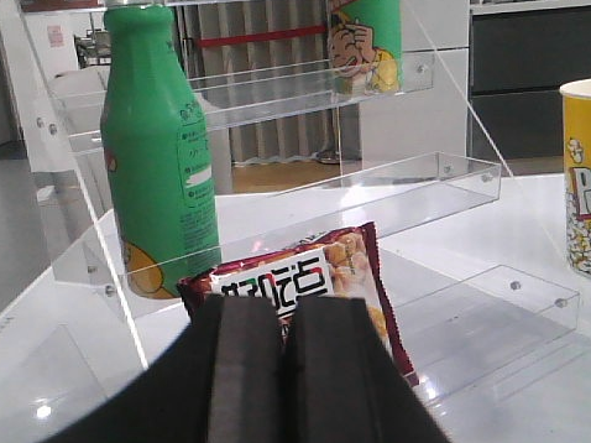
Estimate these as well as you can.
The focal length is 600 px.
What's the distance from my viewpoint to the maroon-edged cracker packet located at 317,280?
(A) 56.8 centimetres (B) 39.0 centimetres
B
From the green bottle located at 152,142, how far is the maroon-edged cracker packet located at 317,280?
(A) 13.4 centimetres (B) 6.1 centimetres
A
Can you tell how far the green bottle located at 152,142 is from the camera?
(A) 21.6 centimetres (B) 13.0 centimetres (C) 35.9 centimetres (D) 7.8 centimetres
C
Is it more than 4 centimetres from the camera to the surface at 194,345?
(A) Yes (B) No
A
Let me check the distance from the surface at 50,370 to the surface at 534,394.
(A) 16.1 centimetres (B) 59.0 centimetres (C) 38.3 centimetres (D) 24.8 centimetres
C
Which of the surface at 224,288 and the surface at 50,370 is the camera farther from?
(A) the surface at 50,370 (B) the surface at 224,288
A
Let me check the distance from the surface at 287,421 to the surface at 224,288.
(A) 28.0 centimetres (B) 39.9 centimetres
A
